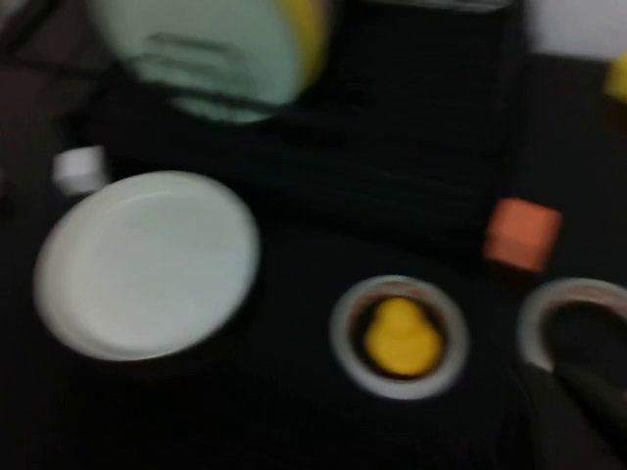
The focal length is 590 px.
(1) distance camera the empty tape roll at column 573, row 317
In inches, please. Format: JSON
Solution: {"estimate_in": 17.0}
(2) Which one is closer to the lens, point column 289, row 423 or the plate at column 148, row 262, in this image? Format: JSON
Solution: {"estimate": "point column 289, row 423"}
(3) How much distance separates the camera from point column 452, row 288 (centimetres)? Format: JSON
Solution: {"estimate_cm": 46.9}
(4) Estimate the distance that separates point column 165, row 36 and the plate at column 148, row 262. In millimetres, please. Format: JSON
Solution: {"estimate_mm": 215}
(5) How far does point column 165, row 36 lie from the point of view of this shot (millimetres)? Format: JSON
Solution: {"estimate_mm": 561}
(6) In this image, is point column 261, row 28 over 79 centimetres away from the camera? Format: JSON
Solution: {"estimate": false}
